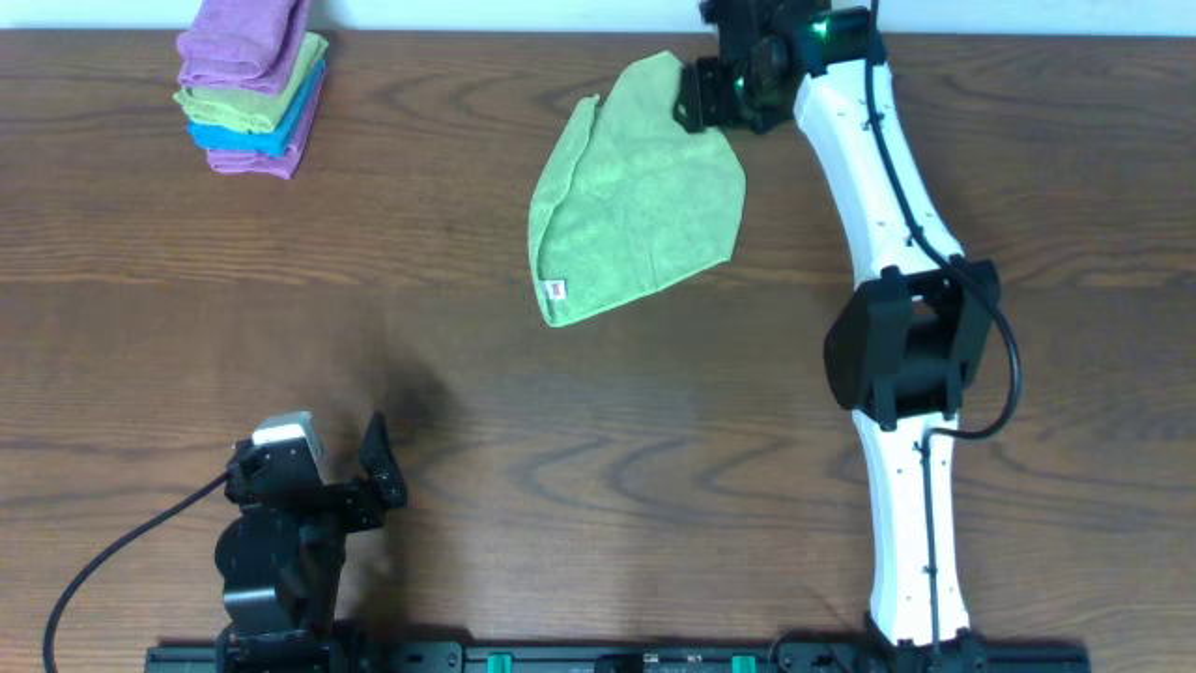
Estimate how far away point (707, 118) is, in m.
0.811
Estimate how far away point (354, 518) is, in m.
0.724
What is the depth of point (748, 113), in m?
0.806
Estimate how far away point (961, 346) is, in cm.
59.6
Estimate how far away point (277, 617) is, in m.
0.585
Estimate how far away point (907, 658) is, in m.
0.672
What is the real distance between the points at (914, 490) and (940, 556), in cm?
6.3
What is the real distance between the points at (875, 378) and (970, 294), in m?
0.085
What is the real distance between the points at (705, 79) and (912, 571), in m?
0.471
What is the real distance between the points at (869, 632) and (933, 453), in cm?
19.0
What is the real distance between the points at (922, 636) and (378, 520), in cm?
45.4
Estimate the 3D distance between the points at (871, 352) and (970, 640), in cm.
27.0
